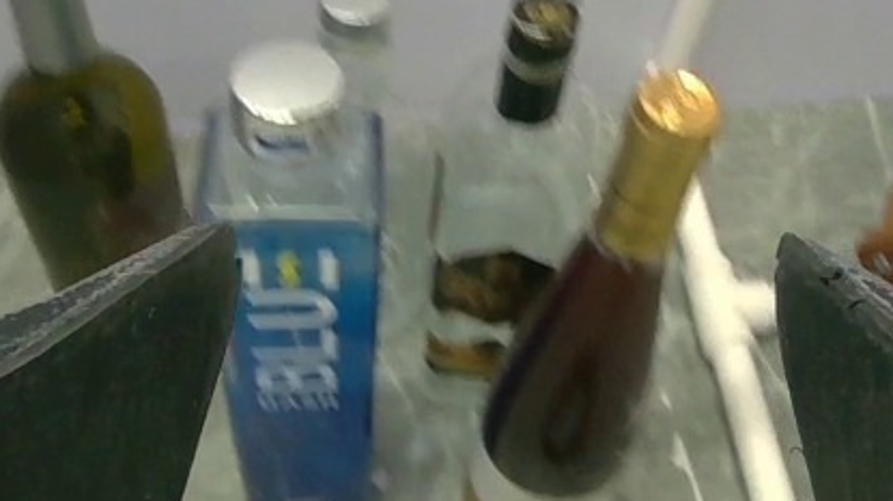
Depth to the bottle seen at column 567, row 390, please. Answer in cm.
It's 37.9 centimetres away.

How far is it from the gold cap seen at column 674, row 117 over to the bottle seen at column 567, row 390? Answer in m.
It's about 0.149 metres.

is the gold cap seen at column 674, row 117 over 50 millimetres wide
No.

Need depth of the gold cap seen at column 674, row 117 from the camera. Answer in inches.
Roughly 11.1 inches from the viewpoint.

